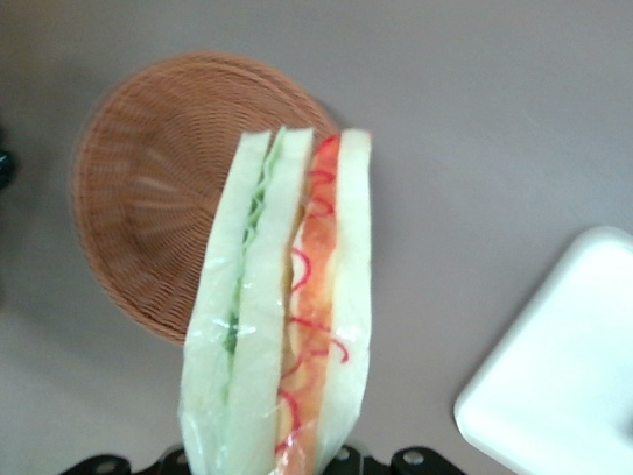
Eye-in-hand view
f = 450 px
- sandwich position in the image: column 286, row 300
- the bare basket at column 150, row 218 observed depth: 50.6 cm
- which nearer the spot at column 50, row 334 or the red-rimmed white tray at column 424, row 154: red-rimmed white tray not found
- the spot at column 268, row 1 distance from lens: 45.5 cm
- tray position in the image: column 564, row 392
